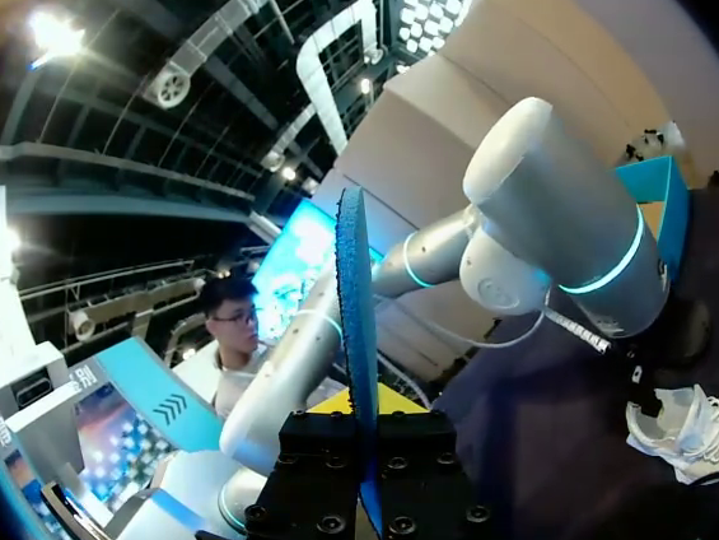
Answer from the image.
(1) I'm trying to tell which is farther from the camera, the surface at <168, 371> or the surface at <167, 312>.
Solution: surface at <167, 312>
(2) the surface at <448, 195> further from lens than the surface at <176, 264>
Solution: no
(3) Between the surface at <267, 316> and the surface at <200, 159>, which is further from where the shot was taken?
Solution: surface at <200, 159>
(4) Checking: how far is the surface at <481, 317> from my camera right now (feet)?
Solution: 6.2
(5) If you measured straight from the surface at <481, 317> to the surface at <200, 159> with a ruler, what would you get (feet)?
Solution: 22.7
